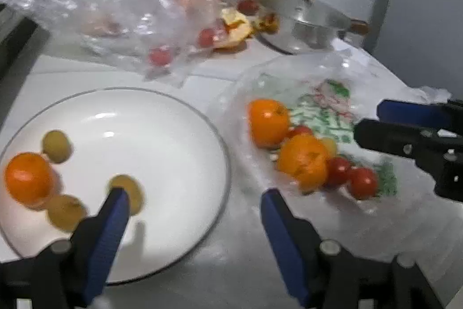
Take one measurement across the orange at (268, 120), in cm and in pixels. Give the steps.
Actual size ≈ 4.2 cm
Opposite edges: (267, 99), (271, 147)
Size in pixels = √((271 - 267)² + (147 - 99)²) = 48 px
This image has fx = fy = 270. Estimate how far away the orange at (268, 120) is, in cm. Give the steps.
Distance from the camera = focal length × actual size / size in pixels = 270 × 4.2 / 48 = 23.6 cm
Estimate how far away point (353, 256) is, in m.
0.065
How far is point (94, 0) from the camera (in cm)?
28.7
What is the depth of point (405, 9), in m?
0.441
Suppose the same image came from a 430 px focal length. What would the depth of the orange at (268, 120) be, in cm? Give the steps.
Distance from the camera = focal length × actual size / size in pixels = 430 × 4.2 / 48 = 37.6 cm
